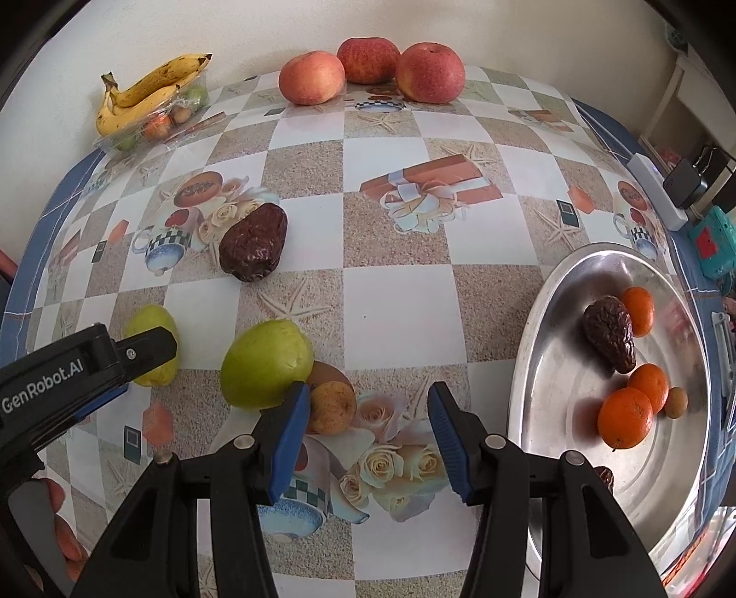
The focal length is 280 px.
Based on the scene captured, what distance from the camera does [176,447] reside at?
0.126m

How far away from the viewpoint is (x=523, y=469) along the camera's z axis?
0.061 m

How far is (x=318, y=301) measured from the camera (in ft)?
0.515

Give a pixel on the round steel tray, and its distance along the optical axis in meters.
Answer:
(543,368), 0.137 meters

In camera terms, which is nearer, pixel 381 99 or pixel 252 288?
pixel 252 288

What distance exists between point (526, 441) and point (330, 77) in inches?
13.22

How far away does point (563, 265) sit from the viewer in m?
0.125

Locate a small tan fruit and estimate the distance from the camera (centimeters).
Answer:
[331, 406], 12.1 centimeters

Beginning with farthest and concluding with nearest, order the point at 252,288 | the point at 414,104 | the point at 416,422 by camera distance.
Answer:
the point at 414,104 → the point at 252,288 → the point at 416,422

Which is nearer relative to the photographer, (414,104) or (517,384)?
(517,384)

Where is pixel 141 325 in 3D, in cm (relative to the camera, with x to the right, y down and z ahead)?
(-12.3, 0.5, 11.8)

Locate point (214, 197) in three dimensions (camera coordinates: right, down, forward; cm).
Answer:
(-12.2, -9.5, 18.9)

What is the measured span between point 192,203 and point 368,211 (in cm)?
14.9

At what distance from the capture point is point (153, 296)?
0.536 ft

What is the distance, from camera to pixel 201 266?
0.555ft

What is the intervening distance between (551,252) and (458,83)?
197 mm

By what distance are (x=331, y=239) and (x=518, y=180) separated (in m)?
0.155

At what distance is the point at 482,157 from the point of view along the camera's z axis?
18.8 centimetres

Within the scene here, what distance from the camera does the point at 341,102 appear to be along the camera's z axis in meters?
0.234
